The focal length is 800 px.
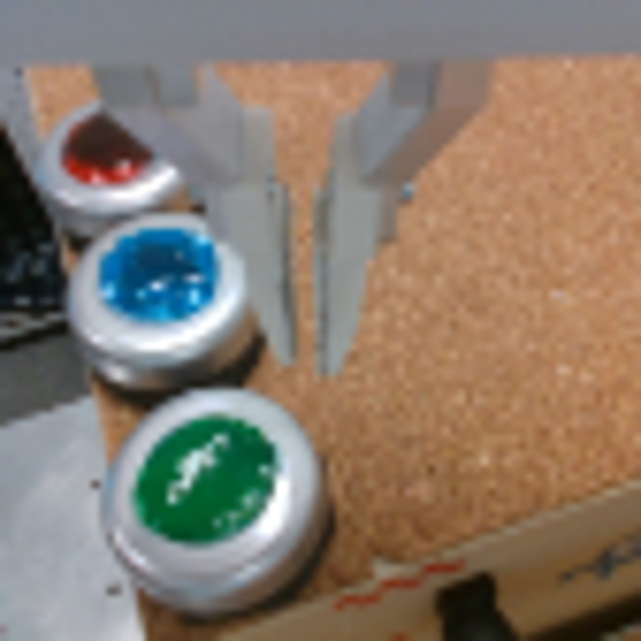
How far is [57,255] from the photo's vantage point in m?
1.84

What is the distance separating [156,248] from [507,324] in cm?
13.5

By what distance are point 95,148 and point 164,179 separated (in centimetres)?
3.3

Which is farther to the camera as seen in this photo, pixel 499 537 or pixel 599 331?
pixel 599 331

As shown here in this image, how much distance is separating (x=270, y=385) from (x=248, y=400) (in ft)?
0.14

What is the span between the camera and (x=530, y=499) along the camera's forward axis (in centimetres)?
26.9

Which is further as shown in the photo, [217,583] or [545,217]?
[545,217]

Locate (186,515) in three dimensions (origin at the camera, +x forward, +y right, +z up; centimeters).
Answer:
(23.3, -4.1, -5.6)

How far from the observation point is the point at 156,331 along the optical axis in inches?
10.69

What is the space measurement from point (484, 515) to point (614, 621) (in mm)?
203

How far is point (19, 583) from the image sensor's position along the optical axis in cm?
70.4

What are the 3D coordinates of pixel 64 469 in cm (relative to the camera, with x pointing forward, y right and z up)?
(76.1, -24.8, -13.9)

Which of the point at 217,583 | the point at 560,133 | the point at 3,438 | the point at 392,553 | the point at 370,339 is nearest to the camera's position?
the point at 217,583

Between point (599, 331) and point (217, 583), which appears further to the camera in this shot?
point (599, 331)

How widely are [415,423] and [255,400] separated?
6.2cm

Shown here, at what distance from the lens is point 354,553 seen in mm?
264

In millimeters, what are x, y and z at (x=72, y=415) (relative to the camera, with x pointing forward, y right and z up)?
(792, -251, -93)

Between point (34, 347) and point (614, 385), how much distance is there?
1687 mm

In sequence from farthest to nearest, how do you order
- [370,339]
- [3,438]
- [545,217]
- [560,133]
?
[3,438] → [560,133] → [545,217] → [370,339]

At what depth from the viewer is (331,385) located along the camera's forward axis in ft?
0.98

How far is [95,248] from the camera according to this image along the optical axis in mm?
292

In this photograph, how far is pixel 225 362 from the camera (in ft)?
0.93

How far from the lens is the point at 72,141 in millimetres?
328
